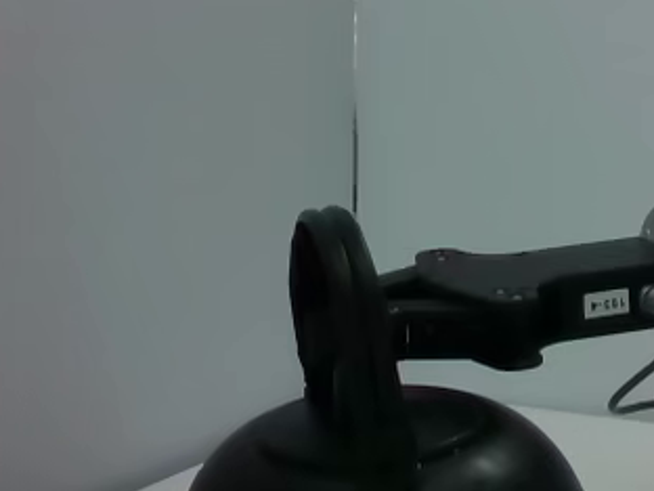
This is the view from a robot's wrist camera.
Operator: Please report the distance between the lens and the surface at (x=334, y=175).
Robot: 94.6 centimeters
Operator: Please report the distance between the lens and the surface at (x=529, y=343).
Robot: 47.7 centimeters
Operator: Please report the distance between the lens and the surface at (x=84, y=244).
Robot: 70.3 centimeters
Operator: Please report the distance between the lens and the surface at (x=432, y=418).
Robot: 41.1 centimeters
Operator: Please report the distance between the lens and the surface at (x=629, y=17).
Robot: 86.6 centimeters
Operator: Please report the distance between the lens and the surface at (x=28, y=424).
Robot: 67.4 centimeters
